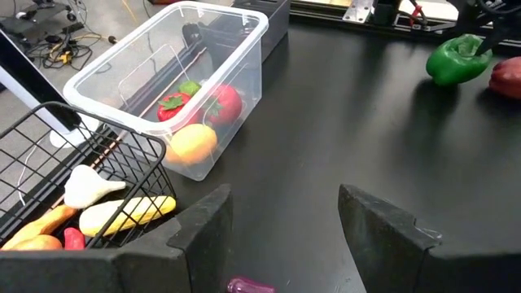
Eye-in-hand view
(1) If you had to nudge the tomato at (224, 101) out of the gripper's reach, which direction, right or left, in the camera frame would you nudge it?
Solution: left
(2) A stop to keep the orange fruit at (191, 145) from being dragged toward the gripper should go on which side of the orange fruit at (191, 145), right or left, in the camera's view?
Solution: right
